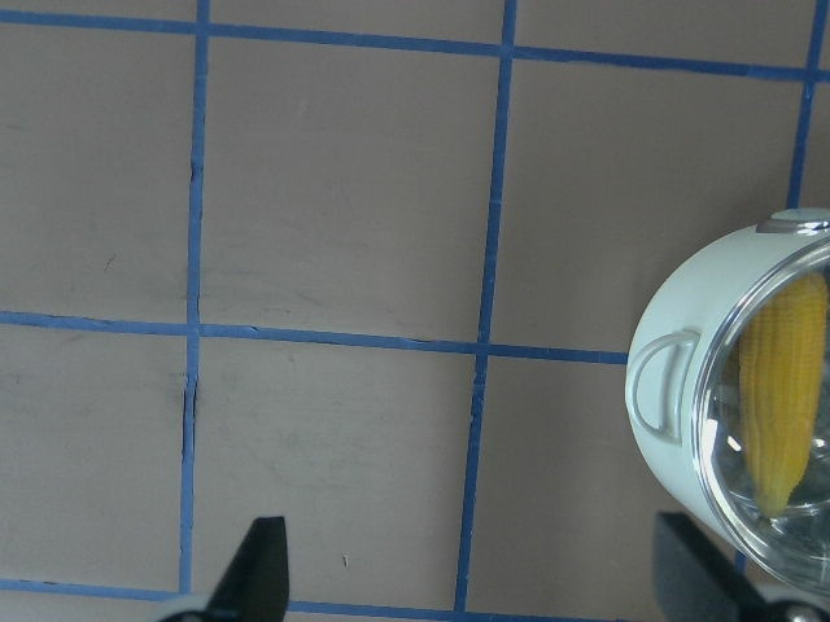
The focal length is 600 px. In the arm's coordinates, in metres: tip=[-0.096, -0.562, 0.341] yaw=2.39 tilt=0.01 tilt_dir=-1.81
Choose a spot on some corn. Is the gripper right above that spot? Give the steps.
Corn: pixel (782, 340)
Where the gripper would land: (435, 342)
Offset right in the picture ~ 0.233 m
Offset up in the picture ~ 0.013 m
Picture right, in the arm's axes = (cos(yaw), sin(yaw)) = (cos(2.39), sin(2.39)) = (-0.731, 0.683)
Picture up, in the arm's axes = (-sin(yaw), cos(yaw)) = (-0.683, -0.731)
Move = offset right * picture right + offset up * picture up = 0.233 * (-0.731, 0.683) + 0.013 * (-0.683, -0.731) = (-0.179, 0.150) m
Goal = tip + move = (-0.096, -0.562) + (-0.179, 0.150) = (-0.275, -0.412) m
Distance to move = sqrt((-0.179)**2 + 0.150**2) = 0.234 m
Lined up (within 0.02 m)? 0.234 >= 0.02, so no
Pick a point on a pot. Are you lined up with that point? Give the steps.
Pot: pixel (687, 402)
Where the gripper would land: (435, 342)
Offset right in the picture ~ 0.153 m
Offset up in the picture ~ -0.020 m
Picture right, in the arm's axes = (cos(yaw), sin(yaw)) = (cos(2.39), sin(2.39)) = (-0.731, 0.683)
Picture up, in the arm's axes = (-sin(yaw), cos(yaw)) = (-0.683, -0.731)
Move = offset right * picture right + offset up * picture up = 0.153 * (-0.731, 0.683) + (-0.020) * (-0.683, -0.731) = (-0.098, 0.119) m
Goal = tip + move = (-0.096, -0.562) + (-0.098, 0.119) = (-0.194, -0.443) m
Distance to move = sqrt((-0.098)**2 + 0.119**2) = 0.154 m
Lined up (within 0.02 m)? 0.154 >= 0.02, so no
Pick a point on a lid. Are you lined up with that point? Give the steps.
Lid: pixel (761, 391)
Where the gripper would land: (435, 342)
Offset right in the picture ~ 0.228 m
Offset up in the picture ~ -0.025 m
Picture right, in the arm's axes = (cos(yaw), sin(yaw)) = (cos(2.39), sin(2.39)) = (-0.731, 0.683)
Picture up, in the arm's axes = (-sin(yaw), cos(yaw)) = (-0.683, -0.731)
Move = offset right * picture right + offset up * picture up = 0.228 * (-0.731, 0.683) + (-0.025) * (-0.683, -0.731) = (-0.150, 0.174) m
Goal = tip + move = (-0.096, -0.562) + (-0.150, 0.174) = (-0.246, -0.388) m
Distance to move = sqrt((-0.150)**2 + 0.174**2) = 0.230 m
Lined up (within 0.02 m)? 0.230 >= 0.02, so no
